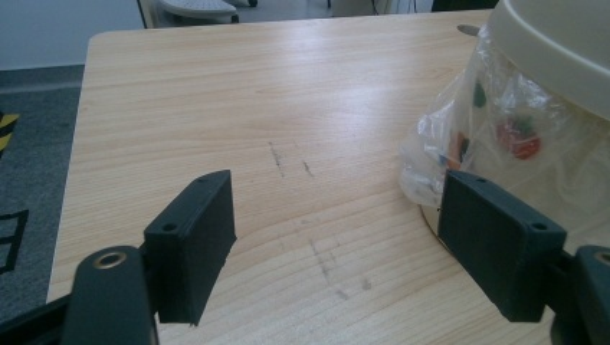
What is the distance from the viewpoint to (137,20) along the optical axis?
1.247 metres

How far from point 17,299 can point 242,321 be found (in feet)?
2.860

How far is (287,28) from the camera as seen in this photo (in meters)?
0.442

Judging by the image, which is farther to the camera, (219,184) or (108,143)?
(108,143)

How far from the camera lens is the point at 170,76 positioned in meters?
0.325

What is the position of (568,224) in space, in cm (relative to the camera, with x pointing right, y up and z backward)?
(11.8, -2.4, -13.7)

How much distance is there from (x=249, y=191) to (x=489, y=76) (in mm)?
162

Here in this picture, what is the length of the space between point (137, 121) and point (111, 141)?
0.099 ft

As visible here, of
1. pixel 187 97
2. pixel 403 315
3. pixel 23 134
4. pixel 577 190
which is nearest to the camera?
pixel 577 190

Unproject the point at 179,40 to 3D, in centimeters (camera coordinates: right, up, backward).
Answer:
(-15.5, 16.3, -38.5)

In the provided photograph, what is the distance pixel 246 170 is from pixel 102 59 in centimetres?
23.7

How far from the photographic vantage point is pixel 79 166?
0.754 feet

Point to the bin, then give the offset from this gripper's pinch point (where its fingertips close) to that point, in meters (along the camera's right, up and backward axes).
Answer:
(558, 43), offset (0.087, 0.056, -0.005)

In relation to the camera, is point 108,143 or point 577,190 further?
point 108,143

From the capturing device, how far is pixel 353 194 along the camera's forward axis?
0.766 feet

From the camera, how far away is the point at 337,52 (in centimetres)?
39.9

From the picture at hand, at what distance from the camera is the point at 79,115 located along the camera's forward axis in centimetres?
27.0

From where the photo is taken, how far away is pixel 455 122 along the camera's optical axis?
179 millimetres

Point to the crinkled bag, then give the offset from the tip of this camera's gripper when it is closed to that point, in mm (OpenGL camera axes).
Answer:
[497, 135], offset (80, 24, -33)
